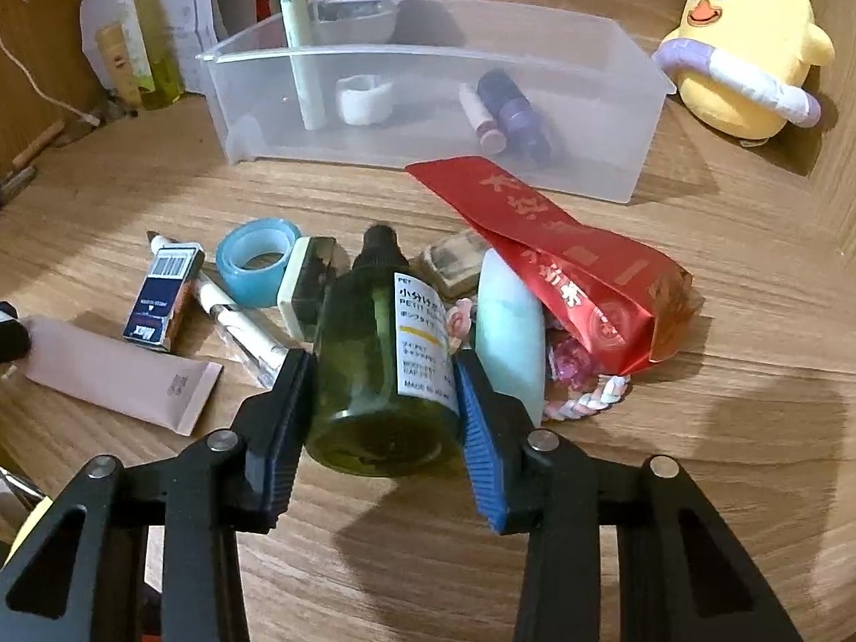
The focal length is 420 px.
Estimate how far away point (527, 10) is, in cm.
26.8
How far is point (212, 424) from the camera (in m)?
0.132
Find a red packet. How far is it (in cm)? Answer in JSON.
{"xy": [619, 294], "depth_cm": 11.3}
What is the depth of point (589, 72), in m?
0.157
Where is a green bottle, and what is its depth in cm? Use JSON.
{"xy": [387, 416], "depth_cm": 8.7}
